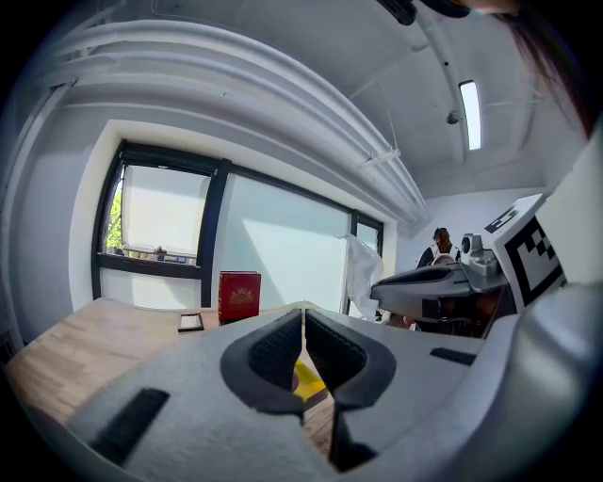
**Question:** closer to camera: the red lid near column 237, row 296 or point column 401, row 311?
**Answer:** Pretty sure it's point column 401, row 311.

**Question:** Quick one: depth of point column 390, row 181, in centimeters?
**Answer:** Estimated at 143.1 centimeters.

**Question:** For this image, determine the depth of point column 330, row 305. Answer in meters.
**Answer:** 1.736 meters from the camera.

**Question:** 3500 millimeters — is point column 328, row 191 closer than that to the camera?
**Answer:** Yes.

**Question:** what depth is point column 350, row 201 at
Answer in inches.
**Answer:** Estimated at 64.8 inches.

